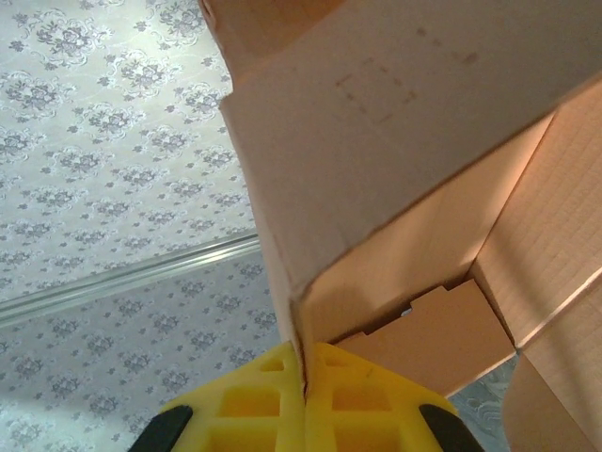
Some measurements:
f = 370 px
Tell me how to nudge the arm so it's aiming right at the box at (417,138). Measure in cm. right by 1.9 and up by 5.9
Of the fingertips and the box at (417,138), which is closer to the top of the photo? the box at (417,138)
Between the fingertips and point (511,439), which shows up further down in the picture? point (511,439)
